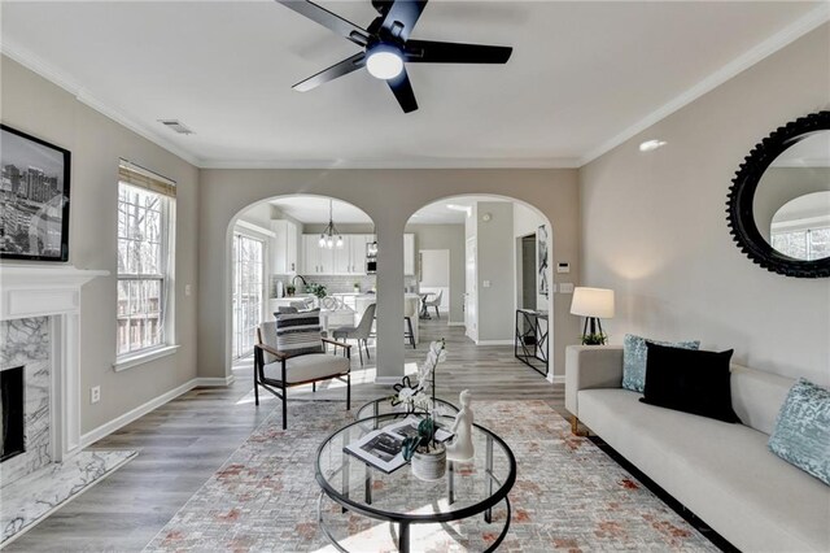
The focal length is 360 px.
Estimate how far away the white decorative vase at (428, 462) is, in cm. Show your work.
Edge pixels: (435, 443), (435, 481)
Real span ≈ 17.3 cm
Span in pixels = 481 − 443 = 38 px
Depth = focal length × real span ÷ span in pixels = 360 × 17.3 ÷ 38 = 163.9 cm
